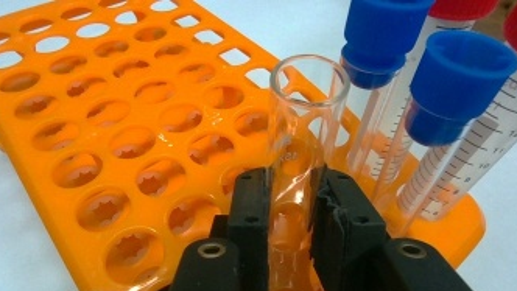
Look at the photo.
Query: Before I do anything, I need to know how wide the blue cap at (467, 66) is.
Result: approximately 0.6 inches
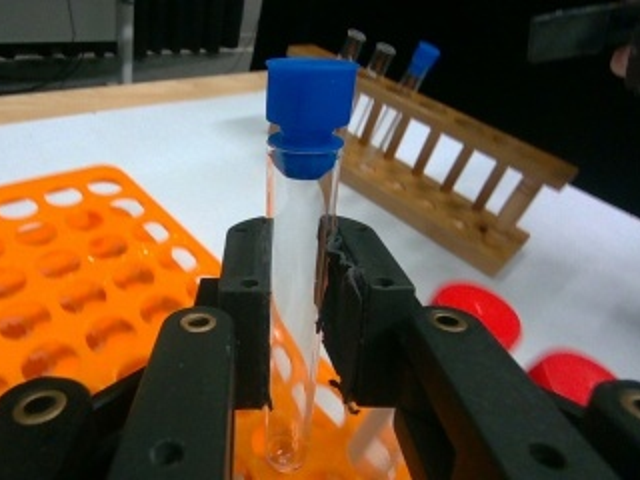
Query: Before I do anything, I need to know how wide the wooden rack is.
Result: approximately 3.5 inches
